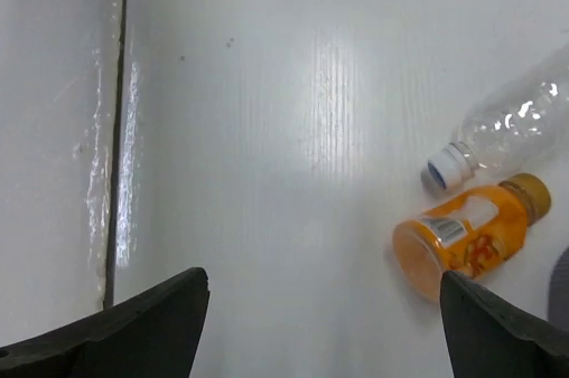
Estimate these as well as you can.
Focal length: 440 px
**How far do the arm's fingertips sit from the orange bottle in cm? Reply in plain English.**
Straight-line range from the fingertips to the orange bottle: 16.1 cm.

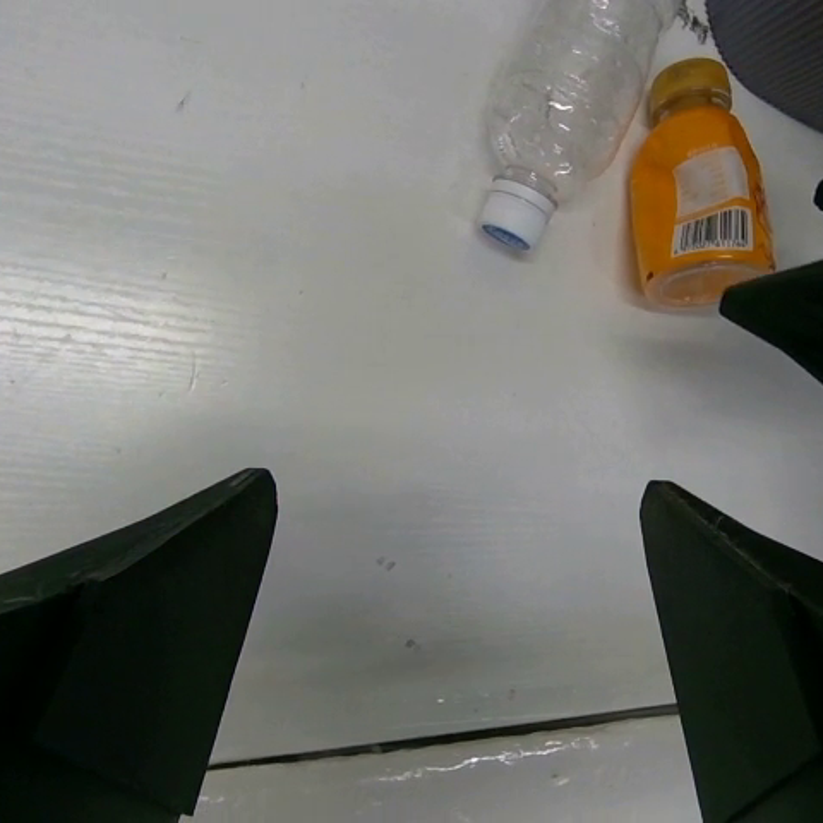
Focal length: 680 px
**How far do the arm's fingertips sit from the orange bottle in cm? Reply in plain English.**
Straight-line range from the fingertips to the orange bottle: 23.1 cm.

